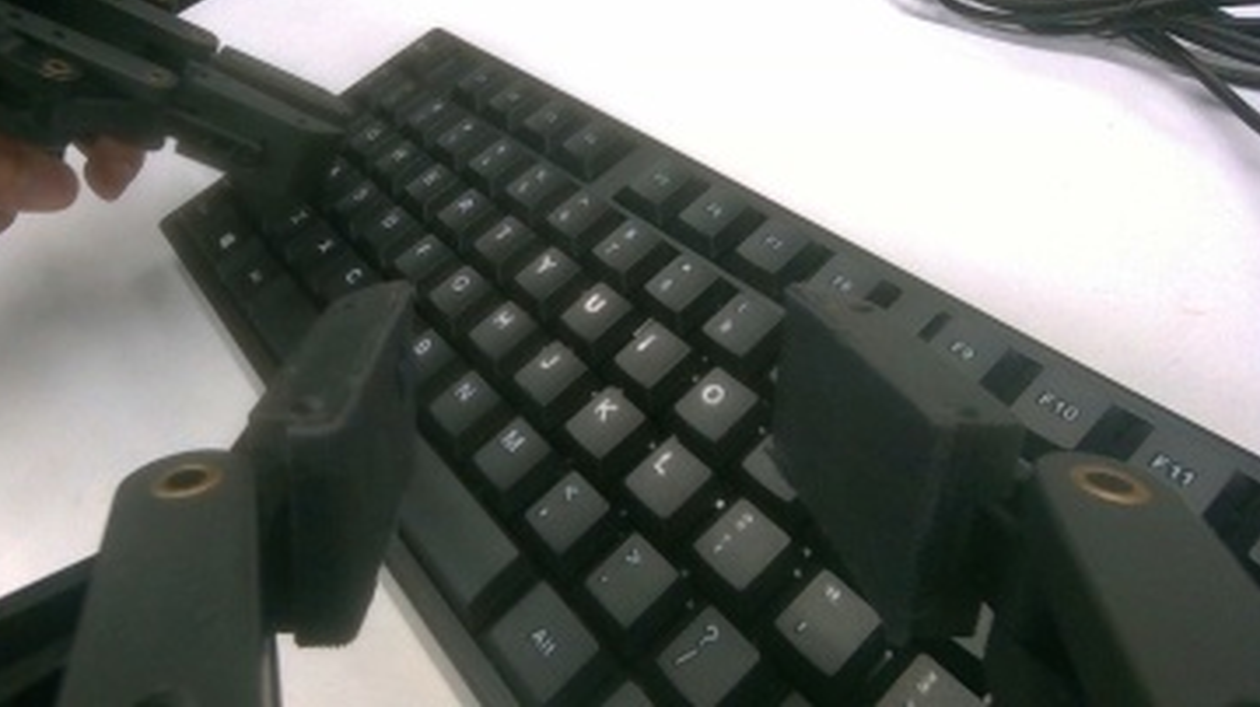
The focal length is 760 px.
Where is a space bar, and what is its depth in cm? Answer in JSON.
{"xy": [474, 561], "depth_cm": 15.4}
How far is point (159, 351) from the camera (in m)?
0.244
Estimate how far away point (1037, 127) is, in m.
0.214
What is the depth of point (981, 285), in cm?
18.7
